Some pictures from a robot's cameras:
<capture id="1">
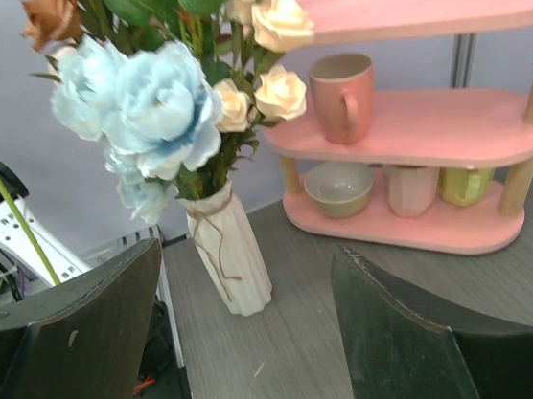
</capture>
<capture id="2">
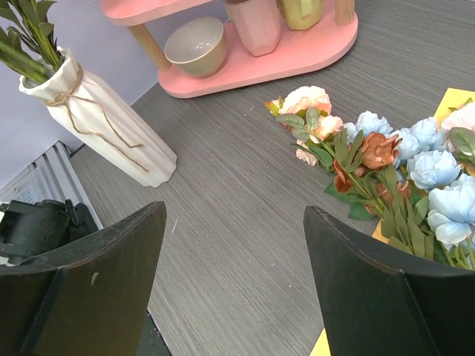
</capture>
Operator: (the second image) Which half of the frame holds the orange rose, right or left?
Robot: right
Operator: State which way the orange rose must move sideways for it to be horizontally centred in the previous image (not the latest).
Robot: right
